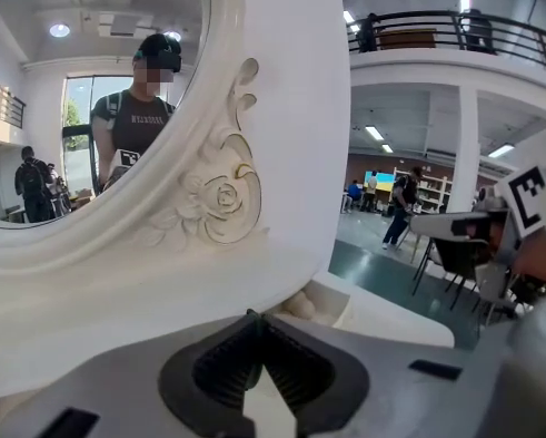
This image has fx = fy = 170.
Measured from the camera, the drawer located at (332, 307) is 24.5 cm away.
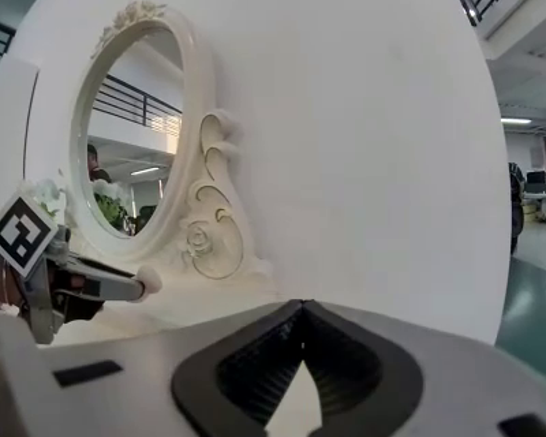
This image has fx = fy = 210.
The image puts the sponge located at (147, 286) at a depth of 25.9 cm.
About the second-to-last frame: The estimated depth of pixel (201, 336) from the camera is 6.9 cm.
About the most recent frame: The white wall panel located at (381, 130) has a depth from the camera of 32.8 cm.
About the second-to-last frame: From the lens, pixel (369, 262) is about 210.3 cm away.
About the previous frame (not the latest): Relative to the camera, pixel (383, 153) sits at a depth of 408.5 cm.
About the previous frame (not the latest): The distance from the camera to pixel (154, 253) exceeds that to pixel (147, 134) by 3.3 cm.
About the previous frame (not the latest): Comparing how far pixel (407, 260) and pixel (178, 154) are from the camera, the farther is pixel (407, 260).
